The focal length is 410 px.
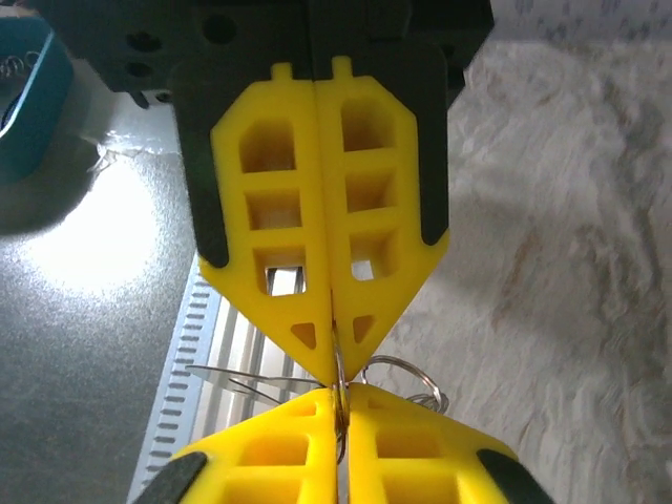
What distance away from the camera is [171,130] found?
51.0cm

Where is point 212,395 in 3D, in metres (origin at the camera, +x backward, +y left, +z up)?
(-0.354, 0.108, -0.124)

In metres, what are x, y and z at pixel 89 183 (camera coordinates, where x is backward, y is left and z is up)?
(-0.478, 0.291, 0.081)

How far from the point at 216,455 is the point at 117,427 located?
35.0 cm

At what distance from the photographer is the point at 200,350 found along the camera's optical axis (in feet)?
1.232

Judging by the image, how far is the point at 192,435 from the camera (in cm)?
34.0

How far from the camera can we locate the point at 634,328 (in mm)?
361

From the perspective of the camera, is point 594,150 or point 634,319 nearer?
point 634,319

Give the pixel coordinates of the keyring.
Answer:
(405, 370)

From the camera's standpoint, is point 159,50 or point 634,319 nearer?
point 159,50

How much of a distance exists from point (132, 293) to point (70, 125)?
0.275 metres

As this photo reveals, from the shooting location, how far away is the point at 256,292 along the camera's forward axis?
3.19 inches

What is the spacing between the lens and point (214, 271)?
3.13 inches

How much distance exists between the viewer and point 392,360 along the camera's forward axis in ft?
1.149

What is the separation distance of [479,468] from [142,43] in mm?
102

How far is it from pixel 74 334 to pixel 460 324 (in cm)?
36.5

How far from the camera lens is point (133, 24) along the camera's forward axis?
0.081m

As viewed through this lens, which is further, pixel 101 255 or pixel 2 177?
pixel 2 177
